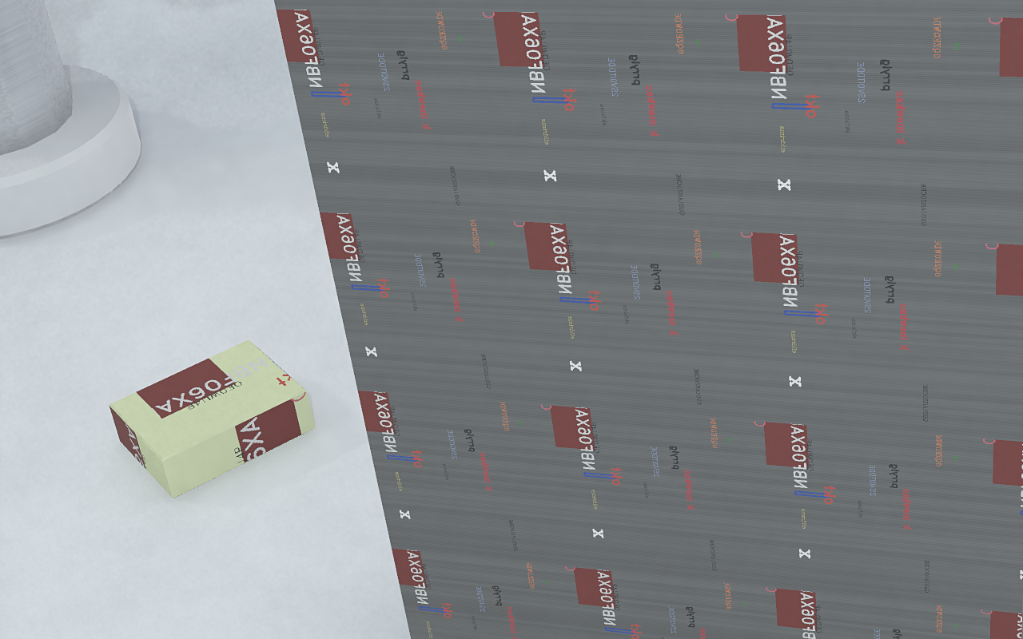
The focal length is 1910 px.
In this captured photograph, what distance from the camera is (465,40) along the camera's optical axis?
533 millimetres

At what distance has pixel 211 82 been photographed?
1.130 m

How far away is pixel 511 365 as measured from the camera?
596 mm

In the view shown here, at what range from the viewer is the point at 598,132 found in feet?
1.765

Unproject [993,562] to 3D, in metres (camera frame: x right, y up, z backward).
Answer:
(0.148, -0.075, -0.586)

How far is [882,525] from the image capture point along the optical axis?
0.590 m

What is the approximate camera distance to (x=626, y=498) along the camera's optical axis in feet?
2.015

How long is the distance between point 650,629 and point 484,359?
0.117m

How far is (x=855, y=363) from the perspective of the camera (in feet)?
1.831

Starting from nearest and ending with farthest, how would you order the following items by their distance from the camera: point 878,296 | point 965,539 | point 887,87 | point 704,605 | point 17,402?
1. point 887,87
2. point 878,296
3. point 965,539
4. point 704,605
5. point 17,402

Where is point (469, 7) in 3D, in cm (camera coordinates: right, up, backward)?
(-1.2, 8.6, -52.7)

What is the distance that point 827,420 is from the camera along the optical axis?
1.880ft

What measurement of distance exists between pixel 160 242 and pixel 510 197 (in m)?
0.459

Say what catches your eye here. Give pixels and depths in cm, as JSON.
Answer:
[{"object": "box", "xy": [212, 418], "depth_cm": 81.0}]

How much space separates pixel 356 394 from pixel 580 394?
10.62 inches

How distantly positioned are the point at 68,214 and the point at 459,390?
46.3 cm

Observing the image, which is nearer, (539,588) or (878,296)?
(878,296)

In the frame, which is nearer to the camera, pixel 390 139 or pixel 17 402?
pixel 390 139
